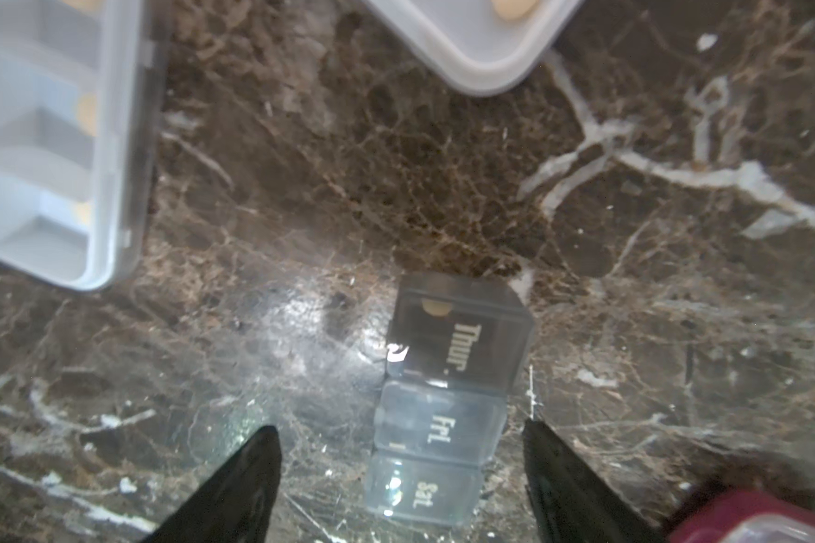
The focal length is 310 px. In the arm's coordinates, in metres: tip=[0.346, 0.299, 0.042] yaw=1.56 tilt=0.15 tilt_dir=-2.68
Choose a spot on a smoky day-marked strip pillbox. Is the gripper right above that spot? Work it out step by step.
Smoky day-marked strip pillbox: at (445, 396)
Spot straight below the gripper: (405, 426)
Offset right in the image: about 0.013 m
Offset up in the image: about 0.012 m
Image right, in the arm's axes = (cos(yaw), sin(yaw)) = (cos(1.56), sin(1.56)) = (0.011, 1.000)
Image up, in the arm's axes = (-sin(yaw), cos(yaw)) = (-1.000, 0.011)
Move = offset right * image right + offset up * image up = 0.013 * (0.011, 1.000) + 0.012 * (-1.000, 0.011) = (-0.012, 0.013) m
New position = tip + move = (0.346, 0.299) + (-0.012, 0.013) = (0.334, 0.312) m
Length of the move = sqrt((-0.012)^2 + 0.013^2) = 0.018 m
Lined up (within 0.02 m)? 0.018 < 0.02, so yes
